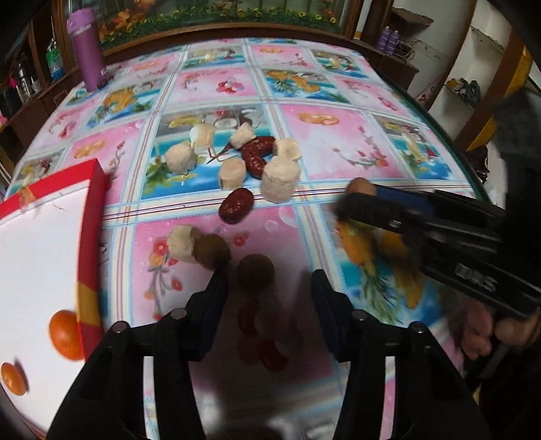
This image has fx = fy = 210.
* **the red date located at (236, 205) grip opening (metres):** 0.018
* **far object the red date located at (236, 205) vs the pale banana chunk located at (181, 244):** red date
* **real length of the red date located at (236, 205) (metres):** 0.028
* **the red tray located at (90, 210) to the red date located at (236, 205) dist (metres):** 0.111
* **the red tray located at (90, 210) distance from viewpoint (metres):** 0.110
